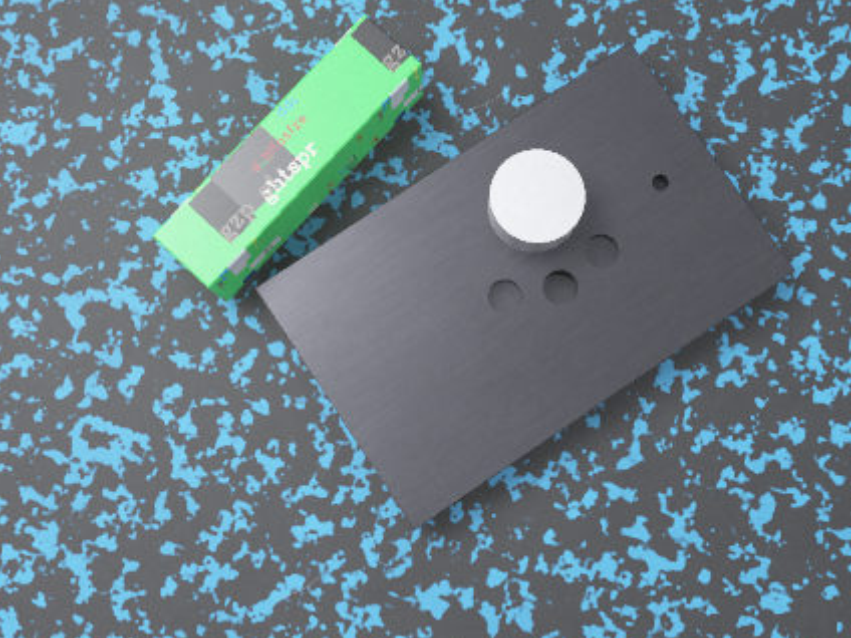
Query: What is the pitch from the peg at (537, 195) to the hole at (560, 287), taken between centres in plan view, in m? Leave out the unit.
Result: 0.04
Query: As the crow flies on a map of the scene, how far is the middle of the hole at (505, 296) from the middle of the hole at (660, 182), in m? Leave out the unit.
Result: 0.09
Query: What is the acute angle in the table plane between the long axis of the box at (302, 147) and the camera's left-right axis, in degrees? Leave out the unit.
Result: 48
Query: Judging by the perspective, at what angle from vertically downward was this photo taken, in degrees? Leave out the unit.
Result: 7
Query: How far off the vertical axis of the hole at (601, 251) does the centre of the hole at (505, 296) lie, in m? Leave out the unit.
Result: 0.05
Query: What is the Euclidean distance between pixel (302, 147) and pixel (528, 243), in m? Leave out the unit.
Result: 0.11
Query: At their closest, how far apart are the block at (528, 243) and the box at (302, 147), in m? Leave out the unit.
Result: 0.01
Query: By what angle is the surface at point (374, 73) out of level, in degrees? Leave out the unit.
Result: 0
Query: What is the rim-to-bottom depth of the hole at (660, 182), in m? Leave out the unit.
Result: 0.01
